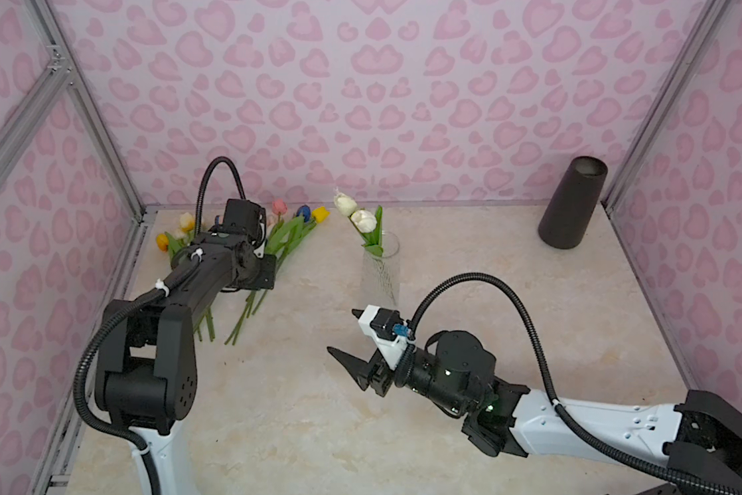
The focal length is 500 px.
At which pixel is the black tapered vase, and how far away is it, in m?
(569, 210), 1.079 m
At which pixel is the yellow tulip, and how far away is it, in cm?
(317, 216), 117.7 cm
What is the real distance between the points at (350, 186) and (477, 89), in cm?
37.4
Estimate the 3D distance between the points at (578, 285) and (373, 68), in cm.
63.8
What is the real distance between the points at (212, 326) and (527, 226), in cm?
76.6
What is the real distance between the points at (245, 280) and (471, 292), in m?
0.493
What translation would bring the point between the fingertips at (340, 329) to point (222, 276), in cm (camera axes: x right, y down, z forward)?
-16.2, -8.3, -5.9
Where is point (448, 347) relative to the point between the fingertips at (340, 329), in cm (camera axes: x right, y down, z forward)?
13.4, -0.1, -14.2
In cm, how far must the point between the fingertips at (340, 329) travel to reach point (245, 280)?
21.1
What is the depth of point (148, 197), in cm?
124.2
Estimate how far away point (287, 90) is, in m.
1.025
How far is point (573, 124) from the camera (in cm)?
110.0
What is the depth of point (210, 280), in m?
0.649
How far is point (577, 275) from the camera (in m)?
1.104
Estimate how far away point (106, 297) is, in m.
1.114
